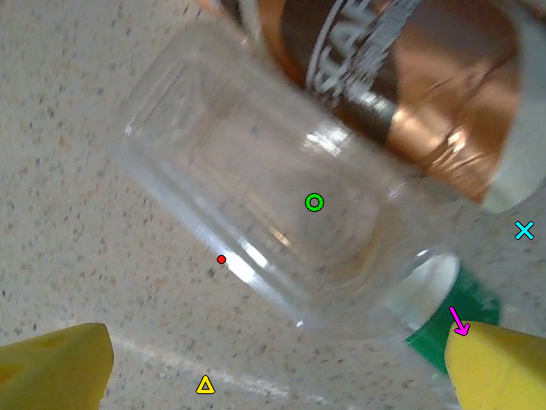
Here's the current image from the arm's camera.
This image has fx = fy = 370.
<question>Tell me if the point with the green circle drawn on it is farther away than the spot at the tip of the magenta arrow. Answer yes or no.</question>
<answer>Yes.</answer>
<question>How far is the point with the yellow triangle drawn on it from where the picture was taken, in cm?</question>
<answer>17.6 cm.</answer>
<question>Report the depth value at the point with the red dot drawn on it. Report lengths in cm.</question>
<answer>17.1 cm.</answer>
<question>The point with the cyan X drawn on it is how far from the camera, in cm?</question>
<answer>15.0 cm.</answer>
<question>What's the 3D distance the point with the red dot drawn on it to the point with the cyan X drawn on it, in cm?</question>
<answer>12.9 cm.</answer>
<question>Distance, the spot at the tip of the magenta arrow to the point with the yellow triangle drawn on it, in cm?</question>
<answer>13.0 cm.</answer>
